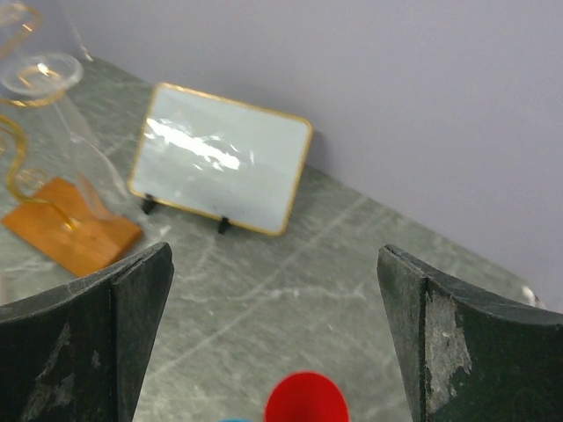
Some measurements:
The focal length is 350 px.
1. How far does the camera sit from the surface at x=84, y=55?
890 millimeters
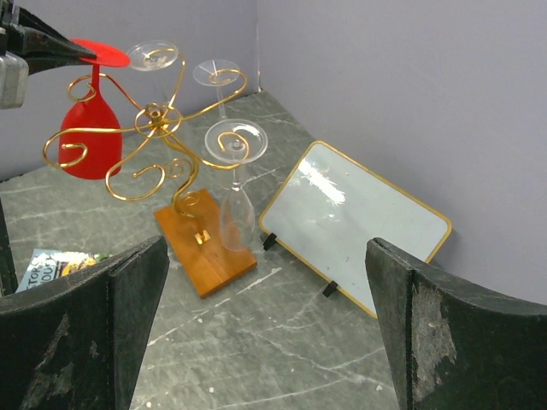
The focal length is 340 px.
2. How far does the camera sit from the surface at x=226, y=80?
440 millimeters
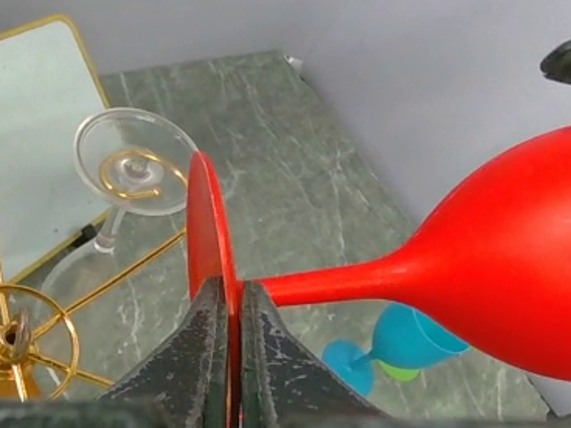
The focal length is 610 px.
3. How far does the camera sit from the surface at x=128, y=346?
604 millimeters
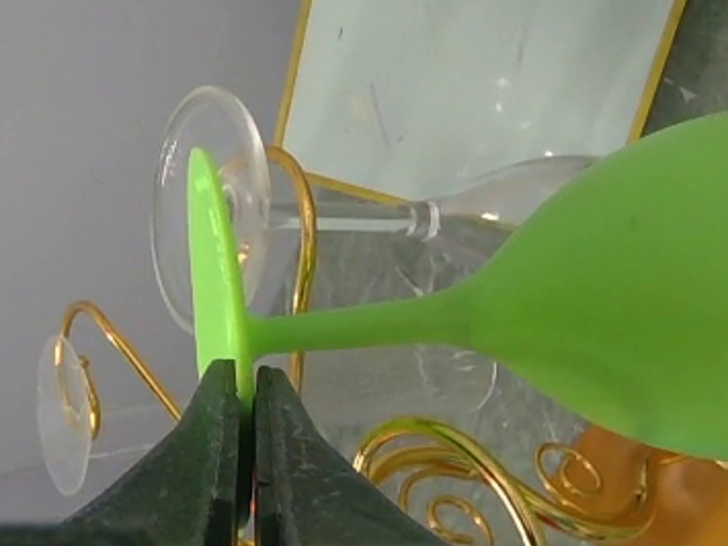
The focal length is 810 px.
4. How far does the camera sit from the surface at x=44, y=313?
638 millimeters
